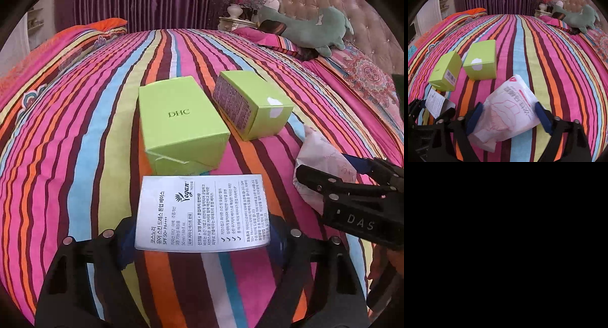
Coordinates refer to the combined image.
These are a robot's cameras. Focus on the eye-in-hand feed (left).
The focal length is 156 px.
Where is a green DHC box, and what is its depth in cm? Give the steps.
Position in the image: (182, 123)
Endpoints: (141, 133), (223, 120)
Apparent size = √((223 − 141)² + (133 − 120)²) = 83 px
Real size ≈ 5.5 cm
Distance from the camera = focal length × real size ÷ apparent size = 156 × 5.5 ÷ 83 = 10.3 cm
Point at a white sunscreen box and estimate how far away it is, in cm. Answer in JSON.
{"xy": [202, 213], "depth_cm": 8.2}
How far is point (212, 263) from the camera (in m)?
0.09
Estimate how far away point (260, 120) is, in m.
0.14
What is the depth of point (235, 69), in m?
0.28
